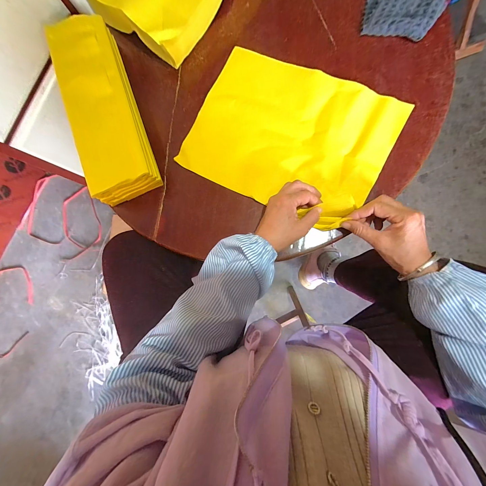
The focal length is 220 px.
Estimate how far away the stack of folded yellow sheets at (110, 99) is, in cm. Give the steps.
Endpoints: (69, 17), (130, 200)
Real size ~ 37.5 cm
Apparent size = sqrt((130 - 69)**2 + (200 - 17)**2) = 193 px
Depth = focal length * real size / apparent size = 220 * 37.5 / 193 = 42.7 cm
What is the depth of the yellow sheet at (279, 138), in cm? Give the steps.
Endpoints: (207, 94), (380, 171)
Real size ~ 34.8 cm
Apparent size = sqrt((380 - 207)**2 + (171 - 94)**2) = 189 px
Depth = focal length * real size / apparent size = 220 * 34.8 / 189 = 40.5 cm
